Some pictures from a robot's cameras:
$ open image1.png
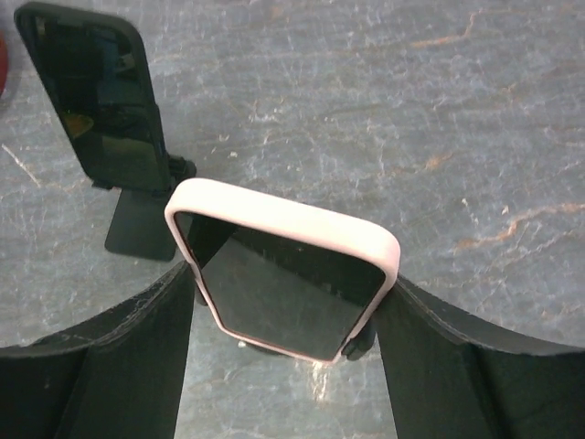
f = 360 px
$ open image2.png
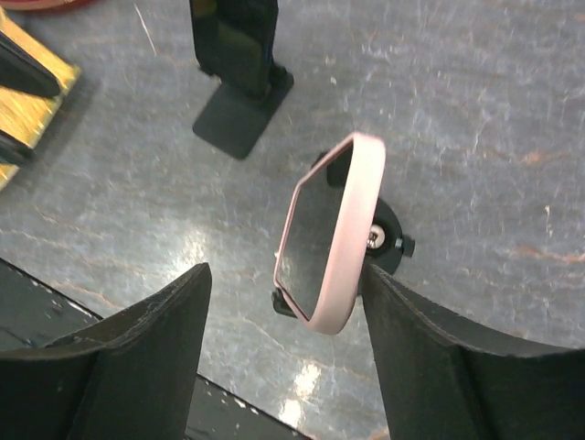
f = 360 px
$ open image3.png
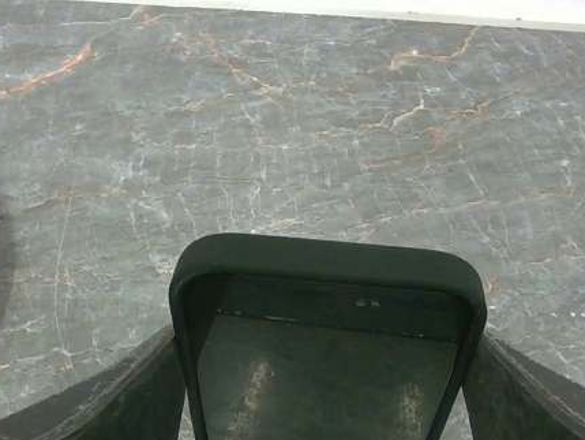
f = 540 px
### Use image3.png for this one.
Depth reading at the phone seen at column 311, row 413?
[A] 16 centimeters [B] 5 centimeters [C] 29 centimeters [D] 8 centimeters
A

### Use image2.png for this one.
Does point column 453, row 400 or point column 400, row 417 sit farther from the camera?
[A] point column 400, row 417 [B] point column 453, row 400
A

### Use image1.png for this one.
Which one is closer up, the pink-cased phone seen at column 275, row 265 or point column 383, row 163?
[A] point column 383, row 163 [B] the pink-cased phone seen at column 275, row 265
B

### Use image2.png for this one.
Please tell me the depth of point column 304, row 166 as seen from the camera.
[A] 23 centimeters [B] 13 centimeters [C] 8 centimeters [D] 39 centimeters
D

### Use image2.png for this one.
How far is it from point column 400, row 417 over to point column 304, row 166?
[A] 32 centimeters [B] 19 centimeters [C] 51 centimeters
A

